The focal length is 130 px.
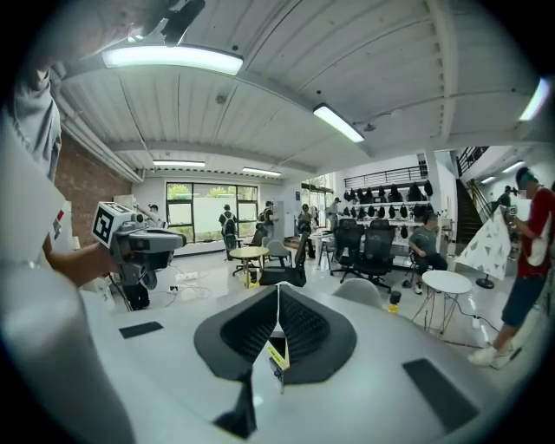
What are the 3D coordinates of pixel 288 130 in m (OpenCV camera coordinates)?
(0.191, -1.761, 2.230)

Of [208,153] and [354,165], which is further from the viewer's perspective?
[354,165]

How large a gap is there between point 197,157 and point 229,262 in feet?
9.81

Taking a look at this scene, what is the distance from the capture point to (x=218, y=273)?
271.5 centimetres

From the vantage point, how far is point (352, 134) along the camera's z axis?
1740 mm

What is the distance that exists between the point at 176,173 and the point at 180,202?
1020 millimetres

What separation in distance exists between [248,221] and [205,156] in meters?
2.94

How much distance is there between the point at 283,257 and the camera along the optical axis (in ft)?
6.45

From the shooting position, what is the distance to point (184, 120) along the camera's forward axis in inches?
61.34

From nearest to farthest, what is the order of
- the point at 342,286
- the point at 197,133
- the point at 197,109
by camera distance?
the point at 342,286 < the point at 197,109 < the point at 197,133

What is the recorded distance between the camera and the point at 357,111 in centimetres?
154.8

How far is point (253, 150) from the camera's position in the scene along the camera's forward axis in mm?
2960

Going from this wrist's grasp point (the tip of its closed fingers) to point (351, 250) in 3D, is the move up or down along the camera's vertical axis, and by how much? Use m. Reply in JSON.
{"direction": "down", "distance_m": 0.422}

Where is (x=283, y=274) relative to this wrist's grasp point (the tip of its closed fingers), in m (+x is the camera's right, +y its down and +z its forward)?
(0.062, 0.560, 1.362)

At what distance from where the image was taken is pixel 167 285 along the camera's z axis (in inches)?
75.84

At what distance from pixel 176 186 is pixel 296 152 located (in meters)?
4.09

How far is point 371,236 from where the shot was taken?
2.00 metres

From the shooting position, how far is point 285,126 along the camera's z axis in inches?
82.55

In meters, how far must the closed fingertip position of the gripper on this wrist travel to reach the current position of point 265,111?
2.39

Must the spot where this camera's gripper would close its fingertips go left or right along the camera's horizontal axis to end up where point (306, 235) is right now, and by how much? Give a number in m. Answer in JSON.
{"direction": "right", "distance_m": 0.325}

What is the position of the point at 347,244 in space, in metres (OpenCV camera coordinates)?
(1.185, 0.398, 2.094)

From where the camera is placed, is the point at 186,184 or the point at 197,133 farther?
the point at 186,184

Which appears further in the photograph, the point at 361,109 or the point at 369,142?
the point at 369,142

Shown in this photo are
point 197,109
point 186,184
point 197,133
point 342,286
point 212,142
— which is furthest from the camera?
point 186,184

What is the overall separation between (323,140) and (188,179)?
438.9 centimetres

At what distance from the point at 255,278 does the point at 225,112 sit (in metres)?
2.33

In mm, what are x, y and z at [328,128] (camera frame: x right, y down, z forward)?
(953, -1784, 2120)
